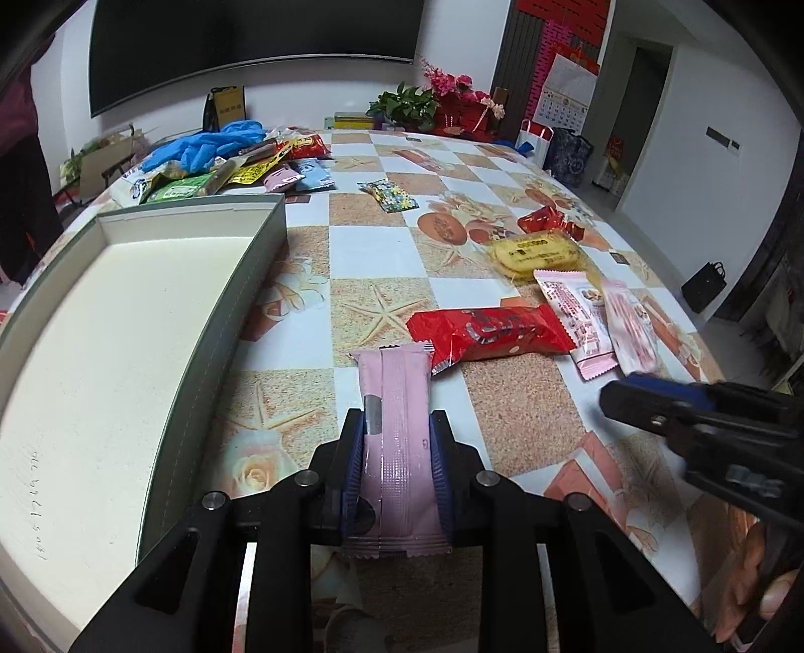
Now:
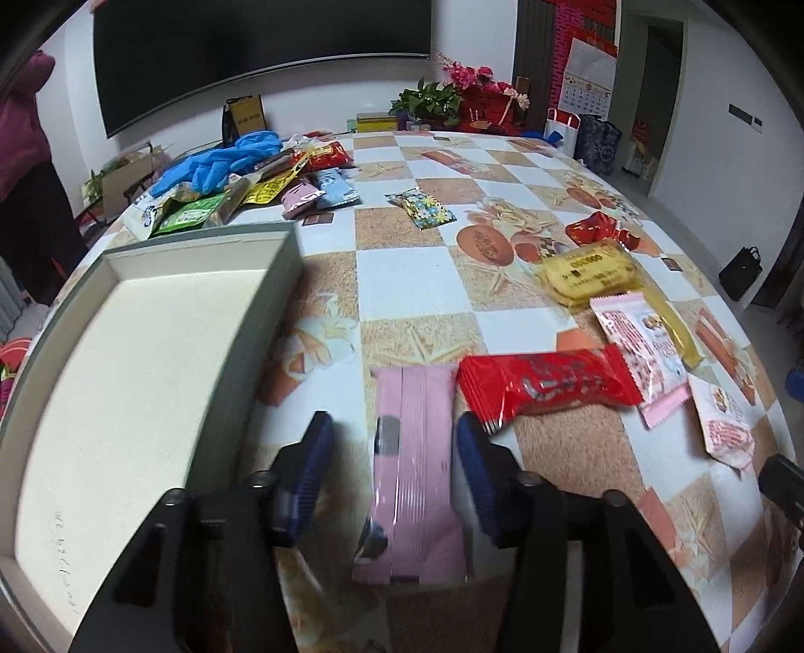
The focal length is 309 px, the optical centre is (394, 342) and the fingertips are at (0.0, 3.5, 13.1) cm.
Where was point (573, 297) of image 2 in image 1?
[517, 270]
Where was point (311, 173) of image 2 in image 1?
[292, 160]
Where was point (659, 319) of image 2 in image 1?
[598, 294]
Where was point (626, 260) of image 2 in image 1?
[570, 246]
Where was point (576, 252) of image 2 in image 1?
[524, 237]
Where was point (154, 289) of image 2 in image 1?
[144, 251]
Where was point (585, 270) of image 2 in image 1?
[530, 250]
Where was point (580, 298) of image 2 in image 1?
[524, 271]
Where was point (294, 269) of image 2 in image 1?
[278, 236]
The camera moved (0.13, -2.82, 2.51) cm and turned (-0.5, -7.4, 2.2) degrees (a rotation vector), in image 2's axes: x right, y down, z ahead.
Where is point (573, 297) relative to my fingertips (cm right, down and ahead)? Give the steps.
Same point in image 1: (517, 270)
Lens distortion: large, but it mostly cancels out here
Without the rotation = (517, 270) rotated by (0.5, 7.4, -2.2) degrees = (563, 257)
Shift in y = 257 - 297 = -40 px
Pixels from centre = 257 - 342 = -85 px
Depth = (focal length × move down - pixels from centre × move ahead) / shift = (309 × (-2.82) - (-85) × 2.51) / (-40) = (-871.38 - (-213.35)) / (-40) = -658.03 / (-40) = 16.5 cm
Right of the camera ≈ 11.0 cm
Down from the camera ≈ -2.8 cm
From the fingertips = (right, down, depth) - fingertips = (11.0, -2.8, 16.5) - (0.0, 3.5, 13.1) = (11.0, -6.3, 3.4) cm
Is that point where the fingertips would close? no
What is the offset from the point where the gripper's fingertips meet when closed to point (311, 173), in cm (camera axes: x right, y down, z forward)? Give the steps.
Same point in image 1: (292, 160)
Lens distortion: too large to triangulate
Depth by eye ≈ 27.4 cm
Right of the camera ≈ -8.5 cm
Down from the camera ≈ -17.4 cm
From the fingertips = (right, down, depth) - fingertips = (-8.5, -17.4, 27.4) - (0.0, 3.5, 13.1) = (-8.5, -20.9, 14.3) cm
Is that point where the fingertips would close? no
